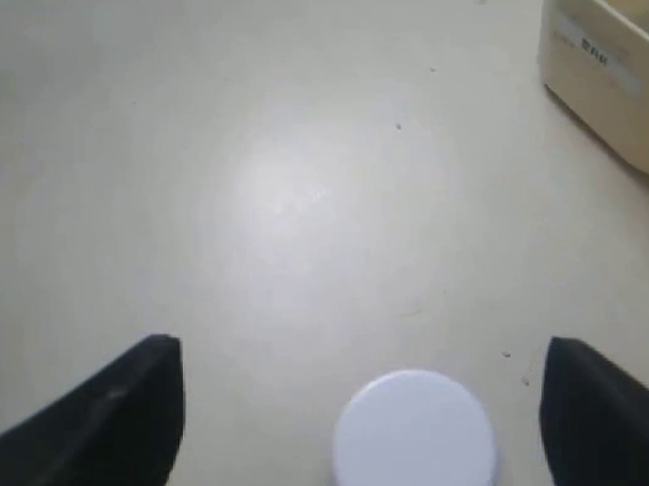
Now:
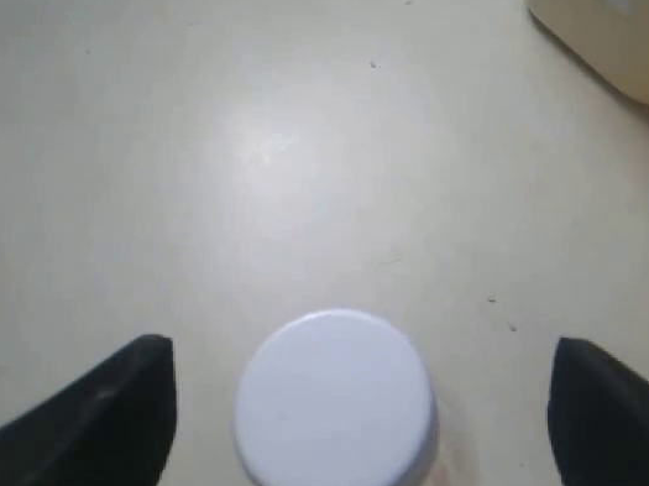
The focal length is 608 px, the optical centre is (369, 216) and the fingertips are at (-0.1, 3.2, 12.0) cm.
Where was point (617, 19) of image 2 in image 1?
[627, 98]
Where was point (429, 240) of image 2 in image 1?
[448, 294]
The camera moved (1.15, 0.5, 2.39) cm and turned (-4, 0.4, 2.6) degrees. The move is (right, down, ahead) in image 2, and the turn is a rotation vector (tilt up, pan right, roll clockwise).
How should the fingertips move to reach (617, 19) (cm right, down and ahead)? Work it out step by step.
Same point in image 1: (627, 98)
Lens distortion: small
With the camera's turn undone = (627, 98) rotated by (4, -0.4, -2.6) degrees = (620, 42)
Parallax in y = 42 - 19 = 23 px
Pixels from centre = 42 - 216 = -174 px
Depth = (focal length * move down - pixels from centre * move ahead) / parallax = (608 * 0.5 - (-174) * 2.39) / 23 = (304 - (-415.86)) / 23 = 719.86 / 23 = 31.3 cm
Right of the camera: about 12.6 cm
Down from the camera: about -10.0 cm
Offset = (right, down, depth) - fingertips = (12.6, -10.0, 31.3) - (-0.1, 3.2, 12.0) = (12.7, -13.2, 19.3) cm
Is that point where the fingertips would close? no
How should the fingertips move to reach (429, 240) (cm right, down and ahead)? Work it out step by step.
Same point in image 1: (448, 294)
Lens distortion: small
With the camera's turn undone = (448, 294) rotated by (4, -0.4, -2.6) degrees = (446, 248)
Parallax in x = 446 - 429 = 17 px
Pixels from centre = 446 - 369 = 77 px
Depth = (focal length * move right - pixels from centre * move ahead) / parallax = (608 * 1.15 - 77 * 2.39) / 17 = (699.2 - 184.03) / 17 = 515.17 / 17 = 30.3 cm
Right of the camera = (x - centre x) * depth / focal length = (429 - 369) * 30.3 / 608 = 3.0 cm
Down from the camera = (y - centre y) * depth / focal length = (240 - 216) * 30.3 / 608 = 1.2 cm
Offset = (right, down, depth) - fingertips = (3.0, 1.2, 30.3) - (-0.1, 3.2, 12.0) = (3.1, -2.0, 18.3) cm
Is that point where the fingertips would close? no
